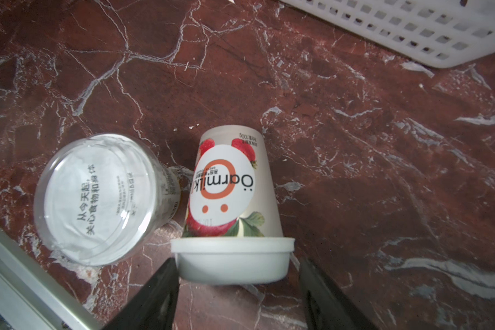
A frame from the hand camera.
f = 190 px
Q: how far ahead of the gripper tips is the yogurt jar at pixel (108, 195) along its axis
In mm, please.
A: Approximately 28 mm.
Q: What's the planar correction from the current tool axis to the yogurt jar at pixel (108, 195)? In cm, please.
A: Left 7.8 cm, up 2.2 cm.
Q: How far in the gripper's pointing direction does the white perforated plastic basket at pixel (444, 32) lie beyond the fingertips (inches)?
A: Approximately 3.1 in.
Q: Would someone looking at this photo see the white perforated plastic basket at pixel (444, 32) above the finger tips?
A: Yes.
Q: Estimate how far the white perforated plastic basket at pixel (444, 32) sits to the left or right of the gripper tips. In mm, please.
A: Right 132 mm.
